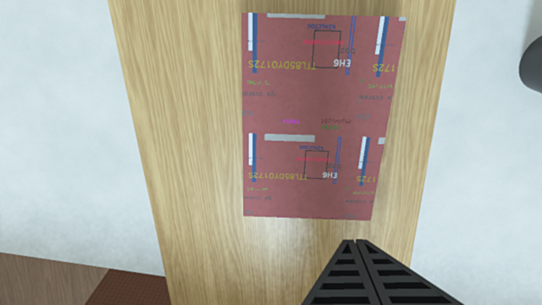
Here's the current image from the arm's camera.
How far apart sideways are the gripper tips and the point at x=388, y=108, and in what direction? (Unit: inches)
Right by 2.5 in.

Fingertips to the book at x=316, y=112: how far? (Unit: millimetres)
153 mm.

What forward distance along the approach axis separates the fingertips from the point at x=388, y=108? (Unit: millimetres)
151 mm.

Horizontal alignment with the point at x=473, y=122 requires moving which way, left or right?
Right.

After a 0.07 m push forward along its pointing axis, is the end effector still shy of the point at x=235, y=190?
Yep.

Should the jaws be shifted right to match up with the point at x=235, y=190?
Nope.

